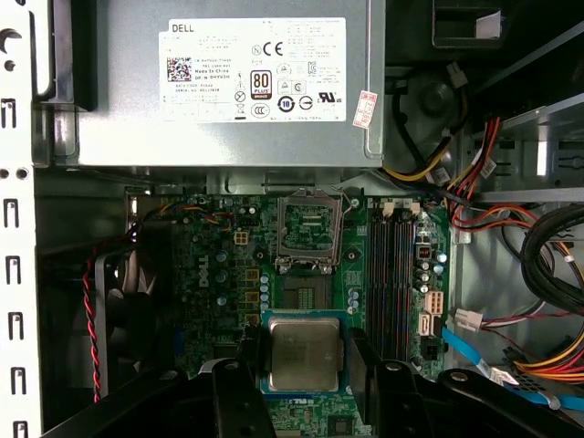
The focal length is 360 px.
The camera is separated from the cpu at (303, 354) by 6.1 in.
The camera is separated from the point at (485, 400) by 3.6 in.
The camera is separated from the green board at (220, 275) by 11.5 in.
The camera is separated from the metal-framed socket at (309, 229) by 11.7 in.
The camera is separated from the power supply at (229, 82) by 5.9 in.
